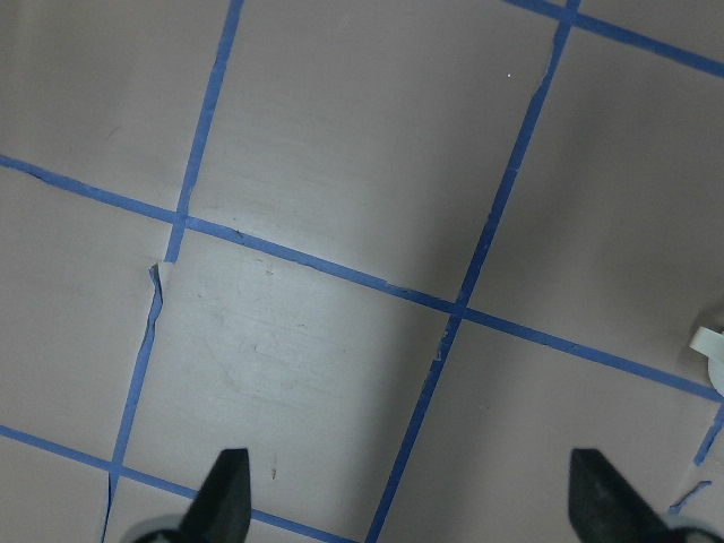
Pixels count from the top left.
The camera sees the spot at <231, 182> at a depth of 16.7 inches.
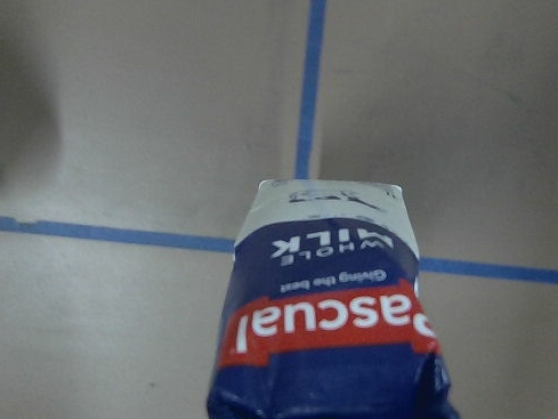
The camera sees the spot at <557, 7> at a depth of 12.8 inches.
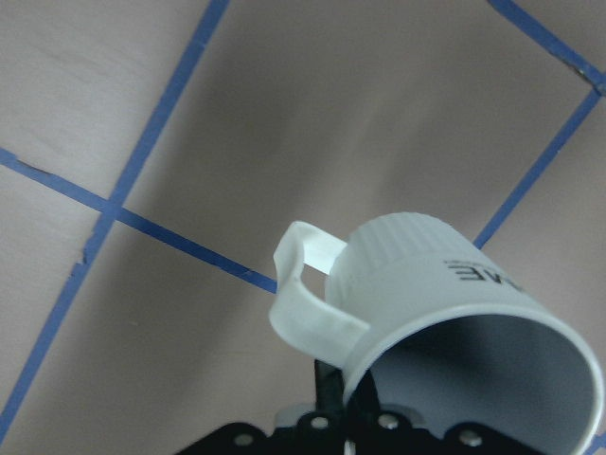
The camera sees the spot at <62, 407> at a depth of 13.2 inches.
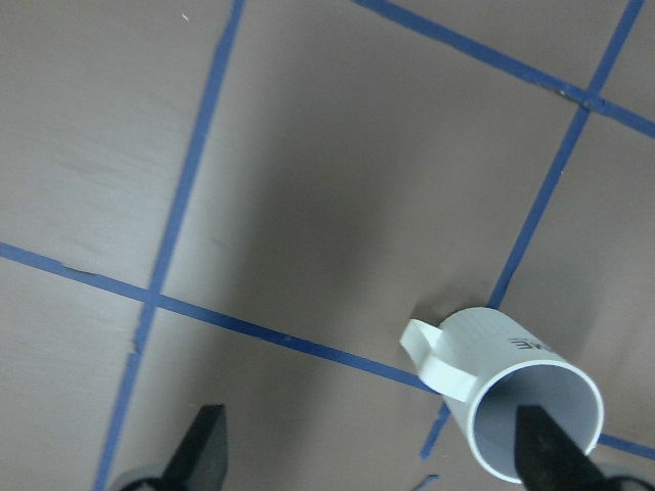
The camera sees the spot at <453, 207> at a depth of 13.4 inches.
